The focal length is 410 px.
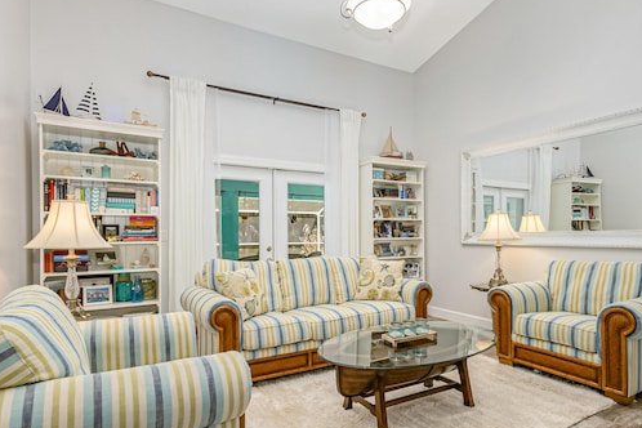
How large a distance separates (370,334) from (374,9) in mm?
2334

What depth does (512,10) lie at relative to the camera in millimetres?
4557

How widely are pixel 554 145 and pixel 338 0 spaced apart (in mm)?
2708

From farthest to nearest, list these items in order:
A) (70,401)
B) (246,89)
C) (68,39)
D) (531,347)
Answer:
(246,89) > (68,39) > (531,347) > (70,401)

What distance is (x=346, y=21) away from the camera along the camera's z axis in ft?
16.0

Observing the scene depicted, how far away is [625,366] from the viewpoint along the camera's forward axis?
8.46 feet

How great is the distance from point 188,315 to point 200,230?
6.88 ft

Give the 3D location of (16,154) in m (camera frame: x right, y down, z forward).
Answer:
(-2.27, -0.44, 3.11)

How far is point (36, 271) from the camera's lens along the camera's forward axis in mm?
3658

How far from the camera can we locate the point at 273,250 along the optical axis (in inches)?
191

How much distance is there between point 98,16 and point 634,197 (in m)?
5.10

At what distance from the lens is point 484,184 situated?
4.80m

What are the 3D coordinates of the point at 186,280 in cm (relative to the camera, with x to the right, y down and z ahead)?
(-137, 68, 414)

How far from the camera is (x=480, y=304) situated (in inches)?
188

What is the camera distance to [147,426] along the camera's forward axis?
1.23m

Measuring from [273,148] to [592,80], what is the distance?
3.25 m

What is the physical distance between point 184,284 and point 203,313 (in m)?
1.32

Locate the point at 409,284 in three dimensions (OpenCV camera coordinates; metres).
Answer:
(0.84, 0.67, 3.84)

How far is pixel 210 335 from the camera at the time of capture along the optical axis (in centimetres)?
293

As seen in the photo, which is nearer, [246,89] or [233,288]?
[233,288]

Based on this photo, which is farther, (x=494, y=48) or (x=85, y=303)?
(x=494, y=48)

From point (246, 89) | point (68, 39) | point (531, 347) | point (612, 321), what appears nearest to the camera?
point (612, 321)

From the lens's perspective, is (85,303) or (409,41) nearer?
(85,303)
